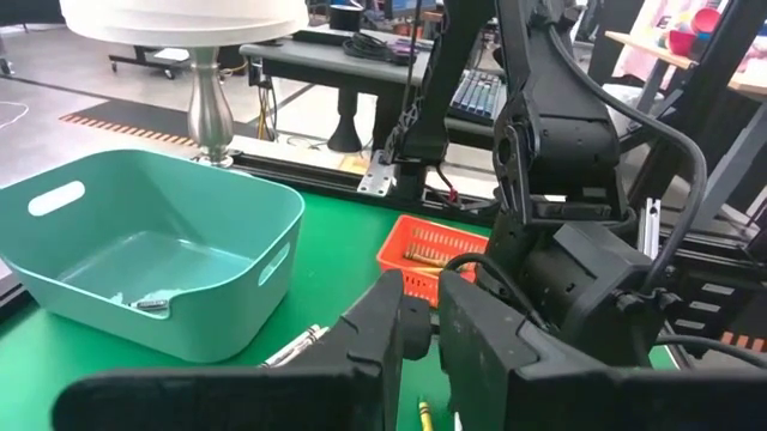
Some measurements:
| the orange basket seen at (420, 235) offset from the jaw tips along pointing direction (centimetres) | 41.3 |
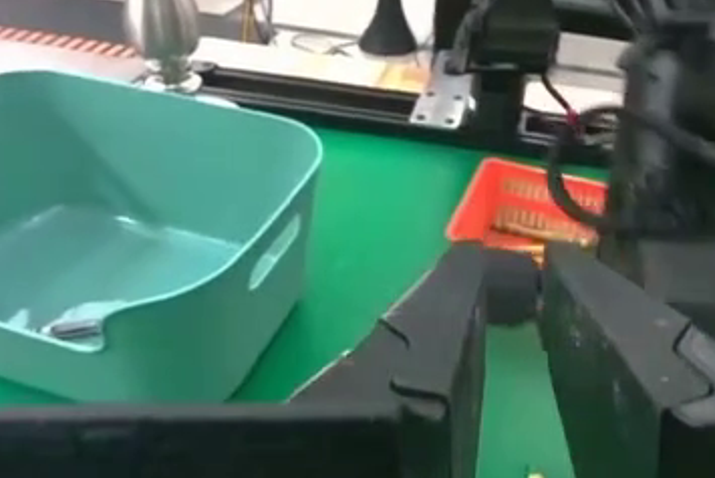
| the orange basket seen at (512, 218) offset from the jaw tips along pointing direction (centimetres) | 40.6 |
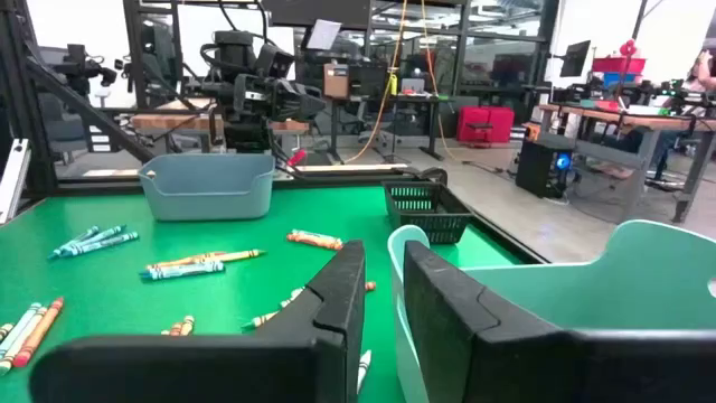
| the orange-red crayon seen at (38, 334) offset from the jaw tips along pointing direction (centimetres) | 16.0 |
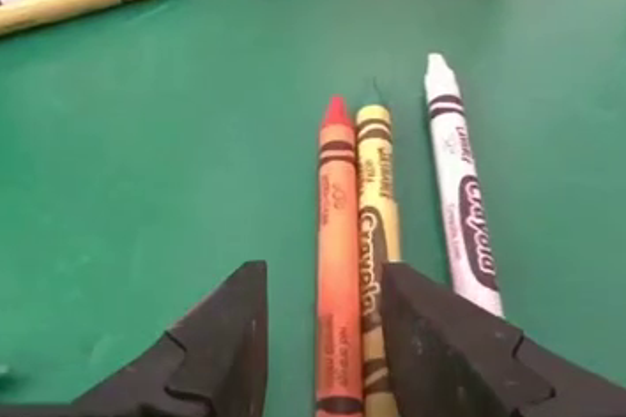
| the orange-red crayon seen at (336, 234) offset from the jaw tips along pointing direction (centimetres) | 1.7 |
